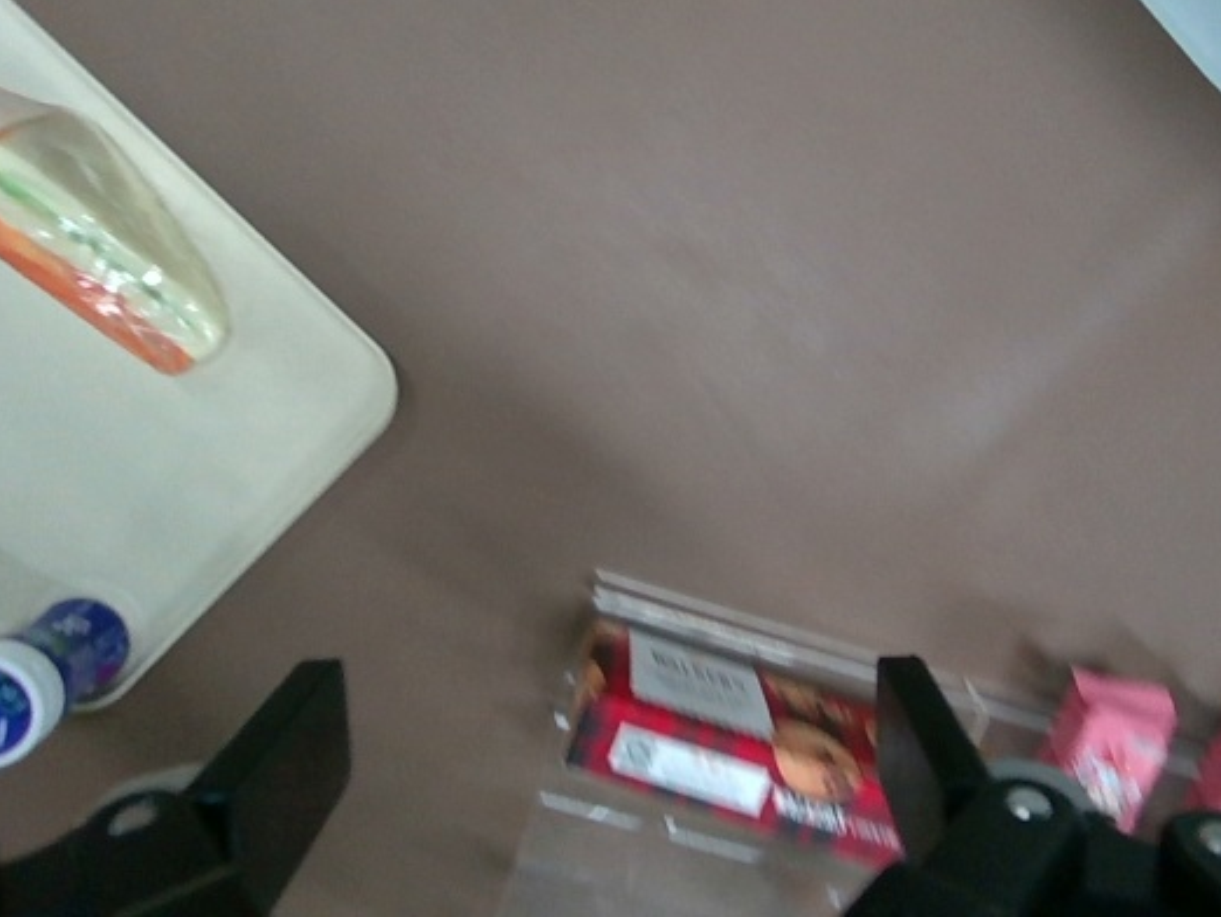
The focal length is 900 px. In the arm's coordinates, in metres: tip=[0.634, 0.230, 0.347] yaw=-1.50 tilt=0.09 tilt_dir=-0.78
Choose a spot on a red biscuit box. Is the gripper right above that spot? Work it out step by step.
Red biscuit box: at (733, 719)
Going straight down, the gripper lands at: (619, 410)
Error right in the image ≈ 0.050 m
Error up in the image ≈ -0.137 m
Image right, in the arm's axes = (cos(yaw), sin(yaw)) = (cos(-1.50), sin(-1.50)) = (0.071, -0.997)
Image up, in the arm's axes = (-sin(yaw), cos(yaw)) = (0.997, 0.071)
Move = error right × image right + error up × image up = 0.050 × (0.071, -0.997) + (-0.137) × (0.997, 0.071) = (-0.133, -0.060) m
Target = tip + move = (0.634, 0.230) + (-0.133, -0.060) = (0.501, 0.170) m
Length of the move = √((-0.133)² + (-0.060)²) = 0.146 m
Lined up (within 0.02 m)? 0.146 ≥ 0.02, so no
